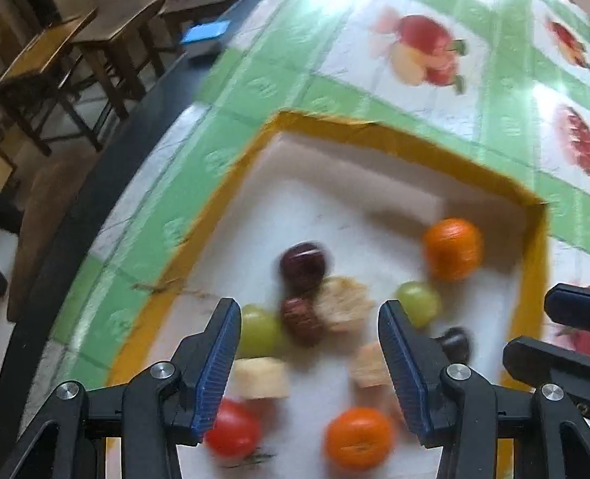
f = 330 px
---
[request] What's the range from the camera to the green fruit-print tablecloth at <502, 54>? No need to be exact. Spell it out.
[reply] Twenty-six centimetres.
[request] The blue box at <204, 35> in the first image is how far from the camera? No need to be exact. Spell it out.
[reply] Twenty-six centimetres.
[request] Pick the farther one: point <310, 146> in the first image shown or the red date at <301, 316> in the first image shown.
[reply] Point <310, 146> in the first image shown.
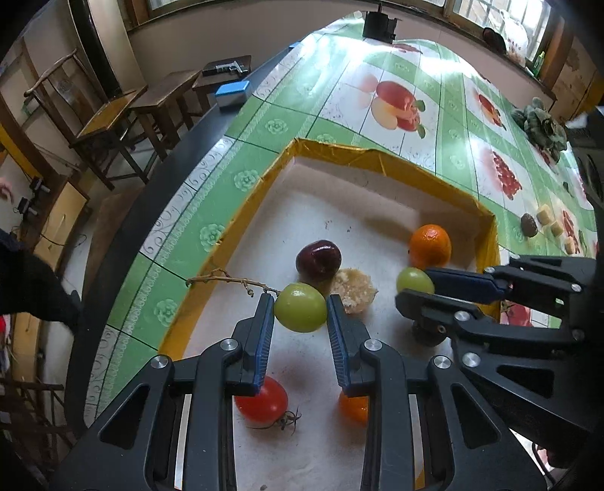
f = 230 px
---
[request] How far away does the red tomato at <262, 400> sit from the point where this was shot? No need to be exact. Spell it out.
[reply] Eleven centimetres.
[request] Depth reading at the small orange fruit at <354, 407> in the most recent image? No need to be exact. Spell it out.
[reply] Eleven centimetres.
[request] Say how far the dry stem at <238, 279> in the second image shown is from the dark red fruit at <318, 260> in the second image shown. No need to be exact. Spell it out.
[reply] Five centimetres.
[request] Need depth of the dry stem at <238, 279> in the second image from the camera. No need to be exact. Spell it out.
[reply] Fourteen centimetres.
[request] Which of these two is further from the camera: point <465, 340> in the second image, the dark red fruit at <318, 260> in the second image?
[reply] The dark red fruit at <318, 260> in the second image.
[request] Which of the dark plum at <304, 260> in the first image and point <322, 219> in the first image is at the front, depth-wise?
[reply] The dark plum at <304, 260> in the first image.
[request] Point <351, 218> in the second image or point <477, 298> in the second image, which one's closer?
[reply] Point <477, 298> in the second image.
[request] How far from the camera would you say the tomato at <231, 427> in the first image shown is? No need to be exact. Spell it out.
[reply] Fourteen centimetres.
